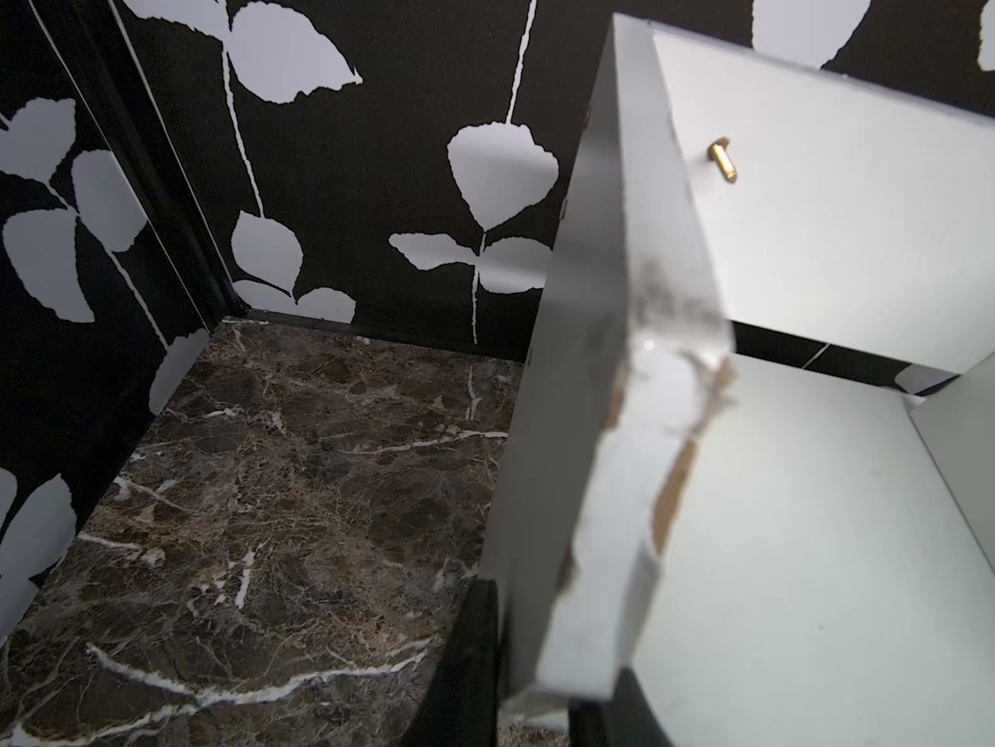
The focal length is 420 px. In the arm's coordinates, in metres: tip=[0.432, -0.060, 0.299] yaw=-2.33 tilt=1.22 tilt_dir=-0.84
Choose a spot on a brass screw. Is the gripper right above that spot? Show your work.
Brass screw: at (717, 151)
Spot straight below the gripper: (535, 599)
Offset right in the image ≈ 0.047 m
Offset up in the image ≈ 0.106 m
Image right, in the arm's axes = (cos(yaw), sin(yaw)) = (cos(-2.33), sin(-2.33)) = (-0.688, -0.725)
Image up, in the arm's axes = (-sin(yaw), cos(yaw)) = (0.725, -0.688)
Move = offset right × image right + offset up × image up = 0.047 × (-0.688, -0.725) + 0.106 × (0.725, -0.688) = (0.045, -0.107) m
Goal = tip + move = (0.432, -0.060) + (0.045, -0.107) = (0.477, -0.167) m
Distance to move = √(0.045² + (-0.107)²) = 0.116 m
Lined up (within 0.02 m)? 0.116 ≥ 0.02, so no
